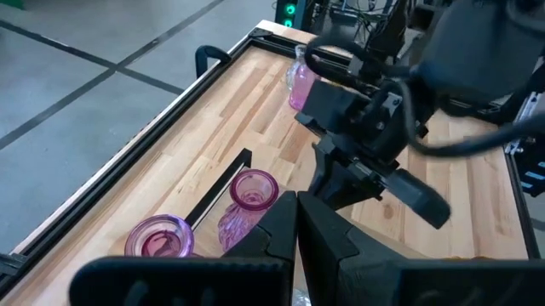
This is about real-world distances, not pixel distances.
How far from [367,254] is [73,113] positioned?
7.008 ft

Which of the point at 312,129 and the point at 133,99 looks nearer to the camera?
the point at 312,129

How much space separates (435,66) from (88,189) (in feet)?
1.682

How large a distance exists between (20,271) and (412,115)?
504mm

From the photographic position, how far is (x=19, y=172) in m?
1.425

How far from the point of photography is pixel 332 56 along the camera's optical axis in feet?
2.733

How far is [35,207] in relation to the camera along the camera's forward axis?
1.315 meters

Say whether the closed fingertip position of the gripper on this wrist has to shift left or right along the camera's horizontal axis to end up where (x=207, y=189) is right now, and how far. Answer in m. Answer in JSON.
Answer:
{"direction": "left", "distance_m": 0.132}

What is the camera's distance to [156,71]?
211.3 cm

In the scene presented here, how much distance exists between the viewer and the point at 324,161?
0.269 metres

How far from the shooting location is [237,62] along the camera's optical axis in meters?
0.775

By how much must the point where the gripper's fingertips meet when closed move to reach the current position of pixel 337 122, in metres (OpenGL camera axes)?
(0.040, 0.044, -0.106)

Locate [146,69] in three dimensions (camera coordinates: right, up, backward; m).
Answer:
(-0.991, 0.666, -2.121)

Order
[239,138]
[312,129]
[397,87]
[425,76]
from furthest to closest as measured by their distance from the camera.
[239,138] > [312,129] > [397,87] > [425,76]

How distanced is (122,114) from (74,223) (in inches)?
61.21

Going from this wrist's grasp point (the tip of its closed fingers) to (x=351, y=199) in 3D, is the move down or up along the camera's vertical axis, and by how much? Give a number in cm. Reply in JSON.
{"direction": "down", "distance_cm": 2.4}

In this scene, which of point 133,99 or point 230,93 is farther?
point 133,99

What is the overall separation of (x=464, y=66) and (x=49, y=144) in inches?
77.65

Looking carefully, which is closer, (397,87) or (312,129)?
(397,87)

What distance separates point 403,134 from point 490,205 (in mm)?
469

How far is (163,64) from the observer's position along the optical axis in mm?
2190

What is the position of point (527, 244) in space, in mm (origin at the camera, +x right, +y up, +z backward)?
(466, -164, -502)

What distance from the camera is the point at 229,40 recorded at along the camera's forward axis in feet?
8.385

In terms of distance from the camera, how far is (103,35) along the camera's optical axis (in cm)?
235.5

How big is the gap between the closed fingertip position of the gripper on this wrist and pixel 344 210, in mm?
424

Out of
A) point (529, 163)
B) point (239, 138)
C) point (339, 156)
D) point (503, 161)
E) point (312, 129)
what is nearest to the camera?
point (339, 156)

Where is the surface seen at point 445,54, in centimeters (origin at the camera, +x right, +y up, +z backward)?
(10.8, 6.3, -17.2)
